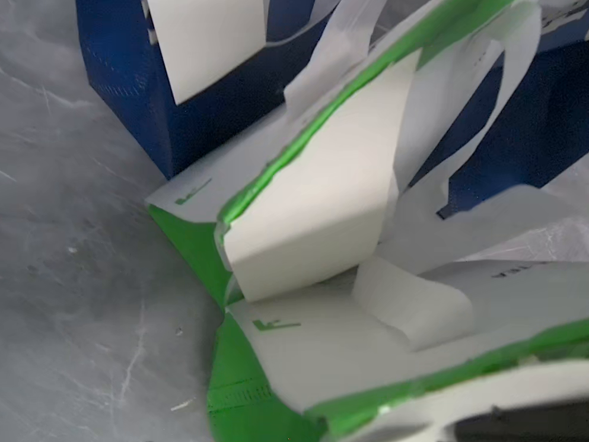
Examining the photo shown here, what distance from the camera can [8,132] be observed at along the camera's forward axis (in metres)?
0.34

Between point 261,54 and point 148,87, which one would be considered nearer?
point 148,87

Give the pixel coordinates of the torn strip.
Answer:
(522,379)

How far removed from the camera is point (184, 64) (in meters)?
0.22

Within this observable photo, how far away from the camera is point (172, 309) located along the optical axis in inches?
12.74

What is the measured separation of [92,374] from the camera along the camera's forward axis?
0.30 metres

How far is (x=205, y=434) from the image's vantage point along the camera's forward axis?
30.1 cm

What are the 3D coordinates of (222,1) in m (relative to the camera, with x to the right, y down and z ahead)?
(-0.038, -0.109, 0.219)

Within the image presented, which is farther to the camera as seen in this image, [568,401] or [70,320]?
[70,320]

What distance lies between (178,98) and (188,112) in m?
0.03

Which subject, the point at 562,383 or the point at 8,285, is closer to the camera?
the point at 562,383

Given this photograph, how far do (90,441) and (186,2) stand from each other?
0.28 metres

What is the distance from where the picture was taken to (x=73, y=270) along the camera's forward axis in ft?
1.03

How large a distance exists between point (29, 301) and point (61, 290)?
0.072 ft

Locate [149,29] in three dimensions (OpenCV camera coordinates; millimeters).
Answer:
(-70, -86, 199)

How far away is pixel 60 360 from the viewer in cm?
29.5

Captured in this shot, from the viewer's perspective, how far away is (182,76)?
22.4 cm

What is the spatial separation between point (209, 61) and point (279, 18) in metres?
0.07
